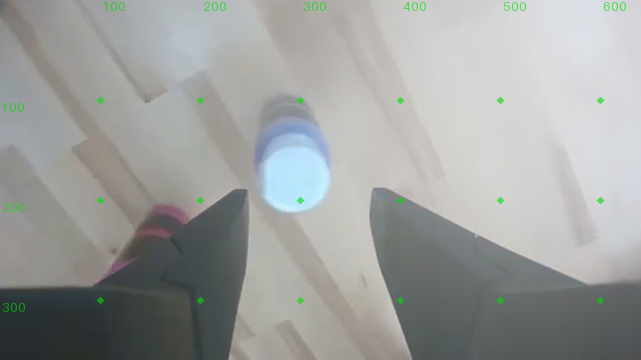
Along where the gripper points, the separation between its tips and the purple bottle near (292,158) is 3.9 centimetres.
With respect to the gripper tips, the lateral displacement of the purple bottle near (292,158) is 0.6 centimetres to the left.
